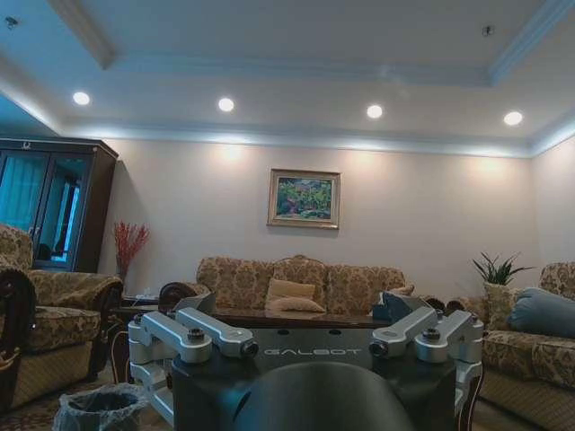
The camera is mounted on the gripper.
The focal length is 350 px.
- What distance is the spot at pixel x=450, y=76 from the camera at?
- 3.1 m
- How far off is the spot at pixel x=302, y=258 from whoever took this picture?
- 3.6 m
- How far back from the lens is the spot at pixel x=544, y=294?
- 2.1 m
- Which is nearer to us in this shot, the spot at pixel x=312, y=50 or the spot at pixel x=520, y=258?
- The spot at pixel x=312, y=50
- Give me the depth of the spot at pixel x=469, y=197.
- 3.9 m
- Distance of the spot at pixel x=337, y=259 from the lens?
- 3.8 m
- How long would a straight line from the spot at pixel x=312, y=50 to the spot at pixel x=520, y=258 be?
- 3.1 m
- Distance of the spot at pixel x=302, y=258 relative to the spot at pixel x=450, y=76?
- 2.2 m
